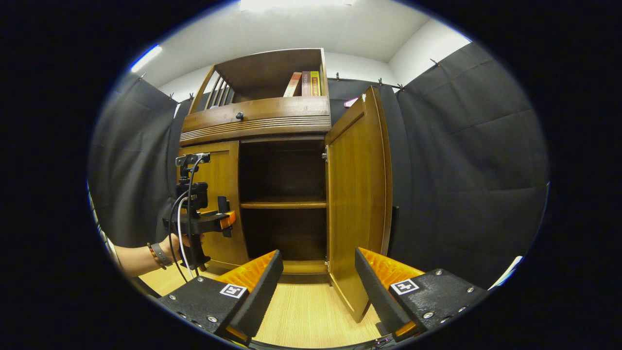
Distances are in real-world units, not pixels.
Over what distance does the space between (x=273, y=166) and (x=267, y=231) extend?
16.83 inches

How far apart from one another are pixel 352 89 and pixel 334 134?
3.240ft

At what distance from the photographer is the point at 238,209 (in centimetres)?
45.1

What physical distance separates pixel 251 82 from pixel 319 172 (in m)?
0.812

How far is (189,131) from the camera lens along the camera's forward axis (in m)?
0.439

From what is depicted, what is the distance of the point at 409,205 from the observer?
94.7 centimetres

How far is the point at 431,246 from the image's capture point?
0.734 meters

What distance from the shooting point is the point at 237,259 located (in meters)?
0.451

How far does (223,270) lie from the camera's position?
52.0 centimetres

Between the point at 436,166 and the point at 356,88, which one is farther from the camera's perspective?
the point at 356,88

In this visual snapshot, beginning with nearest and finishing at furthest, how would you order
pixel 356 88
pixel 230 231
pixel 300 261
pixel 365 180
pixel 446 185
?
pixel 365 180 < pixel 230 231 < pixel 300 261 < pixel 446 185 < pixel 356 88

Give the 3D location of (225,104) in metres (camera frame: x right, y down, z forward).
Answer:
(-0.553, -0.540, 0.773)

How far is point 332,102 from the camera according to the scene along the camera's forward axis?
988mm

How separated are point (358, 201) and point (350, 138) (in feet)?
0.407

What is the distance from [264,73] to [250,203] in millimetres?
846

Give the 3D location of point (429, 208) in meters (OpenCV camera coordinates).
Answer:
(0.782, 0.227, 0.809)

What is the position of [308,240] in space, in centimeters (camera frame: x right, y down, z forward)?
(-2.2, 37.4, 77.7)

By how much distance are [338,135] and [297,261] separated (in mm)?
558

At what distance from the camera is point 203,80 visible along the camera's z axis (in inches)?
18.69

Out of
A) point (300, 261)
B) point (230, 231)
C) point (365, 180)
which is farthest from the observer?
point (300, 261)

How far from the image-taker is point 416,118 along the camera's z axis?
2.916 feet

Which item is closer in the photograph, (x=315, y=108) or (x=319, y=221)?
(x=315, y=108)

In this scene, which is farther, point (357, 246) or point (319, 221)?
point (319, 221)
